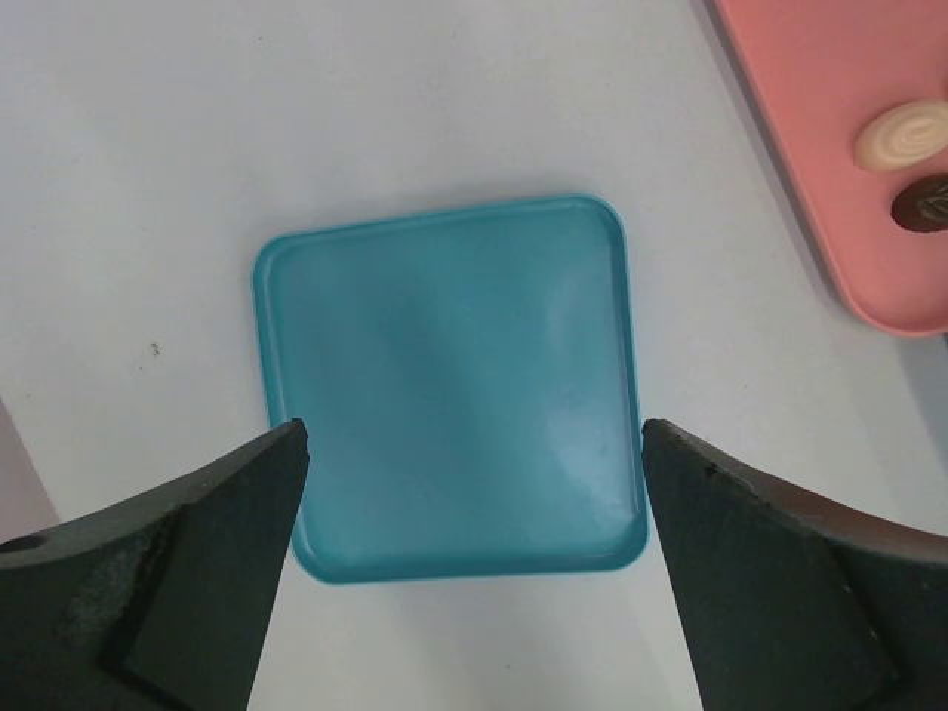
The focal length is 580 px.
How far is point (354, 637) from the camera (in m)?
0.32
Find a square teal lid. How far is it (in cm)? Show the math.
Position in the image: (449, 354)
Opposite edges: (268, 409), (634, 378)
Size in the image = sqrt((634 - 268)^2 + (409 - 378)^2) = 367 px
Physical size ≈ 18.8 cm
Distance from the camera = focal length * physical size / size in the image = 580 * 18.8 / 367 = 29.7 cm
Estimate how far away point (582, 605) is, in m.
0.30
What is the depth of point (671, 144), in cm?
26.7
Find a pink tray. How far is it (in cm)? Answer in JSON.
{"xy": [827, 62], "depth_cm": 25.2}
